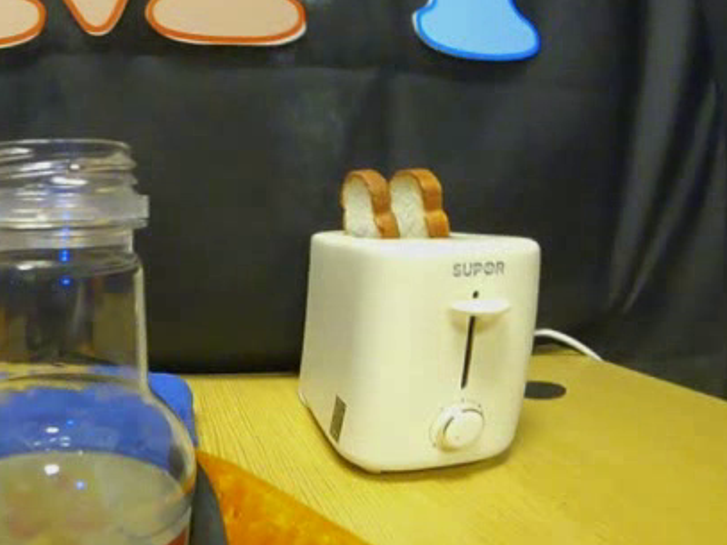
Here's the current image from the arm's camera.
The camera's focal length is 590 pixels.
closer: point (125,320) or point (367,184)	point (125,320)
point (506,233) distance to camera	25.6 in
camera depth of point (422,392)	14.9 in
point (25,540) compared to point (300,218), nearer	point (25,540)
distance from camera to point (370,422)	15.3 in
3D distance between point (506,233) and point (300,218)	9.6 in
